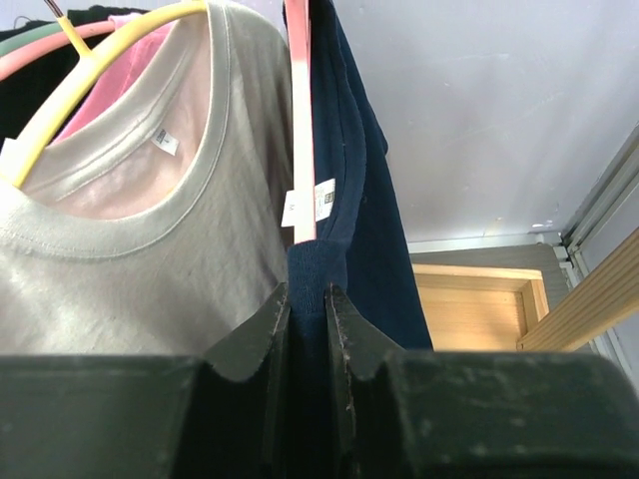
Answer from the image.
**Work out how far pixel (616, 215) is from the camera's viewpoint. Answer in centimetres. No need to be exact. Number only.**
57

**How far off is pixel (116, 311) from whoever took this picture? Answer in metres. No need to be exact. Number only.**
0.21

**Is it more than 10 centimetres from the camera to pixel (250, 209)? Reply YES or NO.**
YES

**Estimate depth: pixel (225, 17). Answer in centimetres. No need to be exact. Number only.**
25

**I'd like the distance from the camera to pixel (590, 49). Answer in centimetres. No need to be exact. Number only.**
40

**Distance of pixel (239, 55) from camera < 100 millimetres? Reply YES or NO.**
NO

